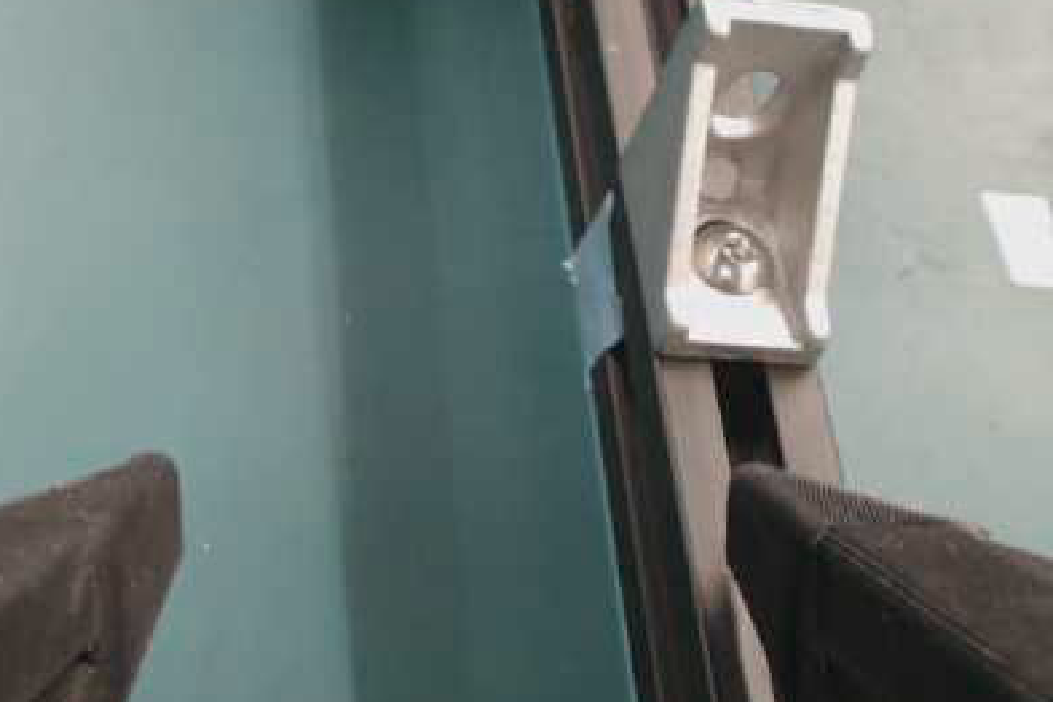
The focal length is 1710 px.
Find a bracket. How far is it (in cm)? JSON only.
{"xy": [735, 156], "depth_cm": 19.2}
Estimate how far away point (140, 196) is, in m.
0.227
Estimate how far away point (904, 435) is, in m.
0.231
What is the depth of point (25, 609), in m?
0.128
